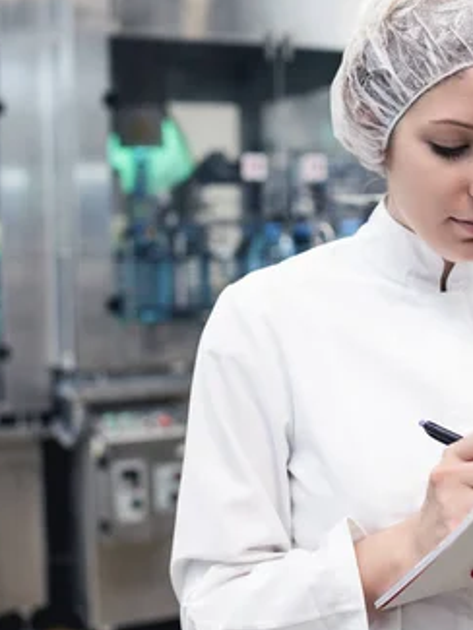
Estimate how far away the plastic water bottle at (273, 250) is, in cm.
318.4
